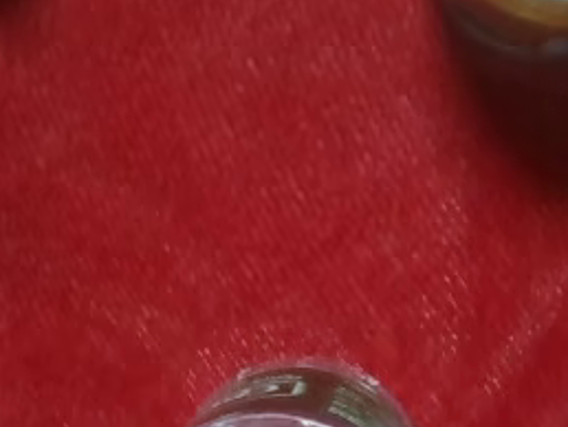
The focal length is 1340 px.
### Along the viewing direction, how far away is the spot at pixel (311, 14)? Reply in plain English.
The spot at pixel (311, 14) lies at roughly 0.332 m from the camera.

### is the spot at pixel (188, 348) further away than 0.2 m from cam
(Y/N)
Y

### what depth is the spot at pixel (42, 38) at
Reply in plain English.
From where the picture was taken, the spot at pixel (42, 38) is about 0.340 m away.

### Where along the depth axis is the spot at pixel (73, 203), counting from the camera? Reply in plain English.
The range from the camera to the spot at pixel (73, 203) is 0.341 m.

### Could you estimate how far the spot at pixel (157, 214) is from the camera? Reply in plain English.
The z-distance from the camera to the spot at pixel (157, 214) is 0.339 m.

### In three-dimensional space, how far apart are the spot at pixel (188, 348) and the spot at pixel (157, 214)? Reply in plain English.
As the crow flies, the spot at pixel (188, 348) to the spot at pixel (157, 214) is 0.035 m.

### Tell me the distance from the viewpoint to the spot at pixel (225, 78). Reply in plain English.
From where the picture was taken, the spot at pixel (225, 78) is about 0.336 m away.

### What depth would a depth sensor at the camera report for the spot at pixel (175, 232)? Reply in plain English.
From where the picture was taken, the spot at pixel (175, 232) is about 0.339 m away.

